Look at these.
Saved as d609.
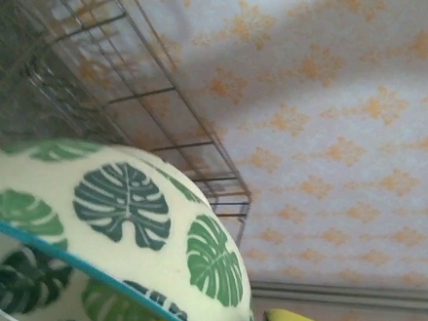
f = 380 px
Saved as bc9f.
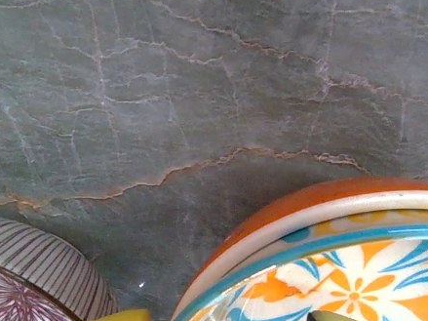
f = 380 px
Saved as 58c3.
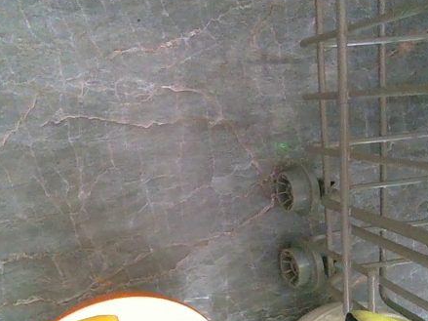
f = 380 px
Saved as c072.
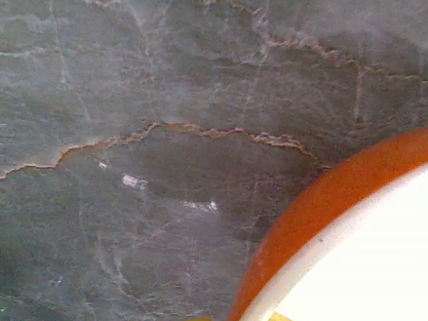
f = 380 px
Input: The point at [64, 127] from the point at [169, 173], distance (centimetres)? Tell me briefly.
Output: Roughly 3.2 cm.
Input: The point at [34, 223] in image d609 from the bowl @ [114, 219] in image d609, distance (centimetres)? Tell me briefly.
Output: The distance is about 1.5 cm.
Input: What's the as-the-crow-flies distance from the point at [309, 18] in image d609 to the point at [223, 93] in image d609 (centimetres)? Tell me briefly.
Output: Straight line: 15.4 cm.
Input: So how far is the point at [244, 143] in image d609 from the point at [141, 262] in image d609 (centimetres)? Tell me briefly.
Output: About 52.3 cm, straight-line.
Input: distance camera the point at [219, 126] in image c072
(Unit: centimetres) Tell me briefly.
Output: About 10.9 cm.
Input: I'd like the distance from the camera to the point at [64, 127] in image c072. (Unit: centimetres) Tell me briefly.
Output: The depth is 10.9 cm.
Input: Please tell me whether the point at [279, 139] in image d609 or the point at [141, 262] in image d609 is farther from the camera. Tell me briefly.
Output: I think the point at [279, 139] in image d609.
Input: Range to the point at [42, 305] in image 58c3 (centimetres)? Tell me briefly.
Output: Depth: 22.1 cm.
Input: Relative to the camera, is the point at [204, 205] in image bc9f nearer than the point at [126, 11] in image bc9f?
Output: no
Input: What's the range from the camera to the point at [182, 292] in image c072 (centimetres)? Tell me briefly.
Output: About 13.3 cm.
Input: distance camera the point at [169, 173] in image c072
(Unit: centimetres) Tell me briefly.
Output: The camera is 11.5 cm from the point at [169, 173] in image c072.
